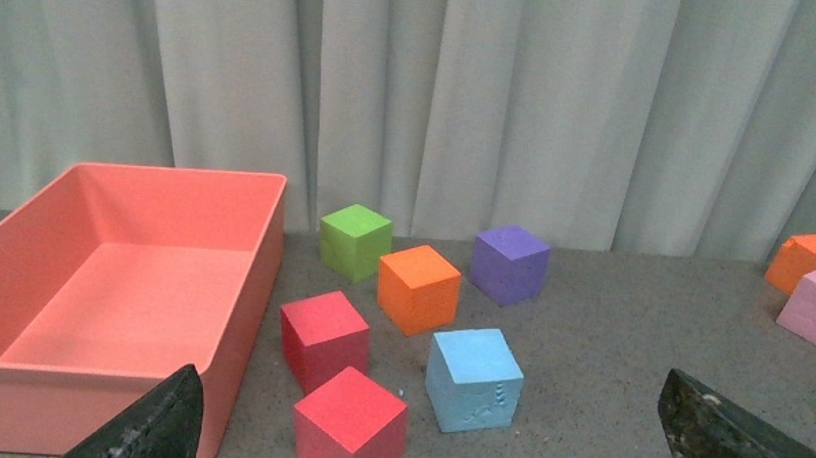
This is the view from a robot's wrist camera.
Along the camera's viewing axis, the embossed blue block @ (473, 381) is 41.9 cm out.
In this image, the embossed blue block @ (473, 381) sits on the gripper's right.
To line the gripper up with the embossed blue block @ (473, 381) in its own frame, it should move 6.5 cm to the right and 20.6 cm down.
